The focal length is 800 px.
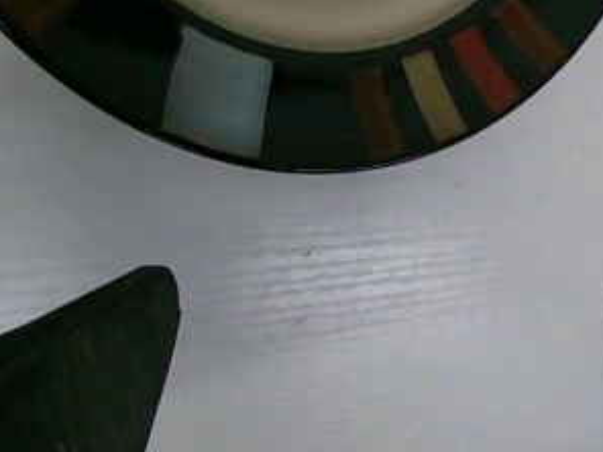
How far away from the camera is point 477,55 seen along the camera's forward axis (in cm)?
23.8

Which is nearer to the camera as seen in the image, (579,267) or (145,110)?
(145,110)

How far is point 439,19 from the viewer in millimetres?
236

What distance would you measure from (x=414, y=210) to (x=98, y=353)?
16.5cm

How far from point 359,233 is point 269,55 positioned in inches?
2.83

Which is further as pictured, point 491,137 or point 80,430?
point 491,137

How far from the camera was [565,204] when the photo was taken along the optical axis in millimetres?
295

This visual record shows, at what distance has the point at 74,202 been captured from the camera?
8.92 inches

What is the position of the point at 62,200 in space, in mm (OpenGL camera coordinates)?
(-63, 7, -225)

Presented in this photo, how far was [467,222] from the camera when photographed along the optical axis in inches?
11.03

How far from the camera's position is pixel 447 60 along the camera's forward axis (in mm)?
236

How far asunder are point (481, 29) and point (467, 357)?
12.6 cm

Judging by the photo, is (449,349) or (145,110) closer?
(145,110)

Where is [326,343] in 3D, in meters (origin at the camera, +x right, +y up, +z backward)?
(0.009, -0.039, -0.272)

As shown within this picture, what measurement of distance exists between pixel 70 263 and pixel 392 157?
0.308 ft

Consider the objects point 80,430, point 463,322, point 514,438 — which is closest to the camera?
point 80,430

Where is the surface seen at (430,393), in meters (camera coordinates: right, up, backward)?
(0.049, -0.063, -0.298)

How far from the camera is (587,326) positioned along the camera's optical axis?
0.321 metres

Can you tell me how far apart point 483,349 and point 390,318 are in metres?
0.047

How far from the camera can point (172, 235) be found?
0.787ft

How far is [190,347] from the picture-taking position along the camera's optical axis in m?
0.253

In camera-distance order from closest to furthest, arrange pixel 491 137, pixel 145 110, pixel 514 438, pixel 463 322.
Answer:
pixel 145 110
pixel 491 137
pixel 463 322
pixel 514 438

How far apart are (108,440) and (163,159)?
4.64 inches
